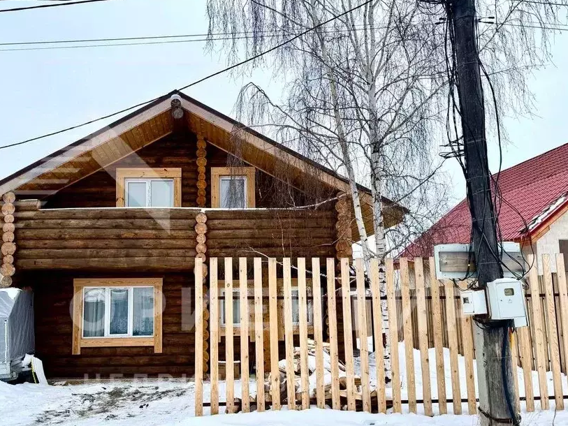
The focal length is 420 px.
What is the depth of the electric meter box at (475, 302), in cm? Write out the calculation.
Endpoints: (461, 302), (487, 302)
Real span: about 26.0 cm
Span in pixels = 487 - 461 = 26 px
Distance from the camera = focal length * real span / span in pixels = 420 * 26.0 / 26 = 420.0 cm
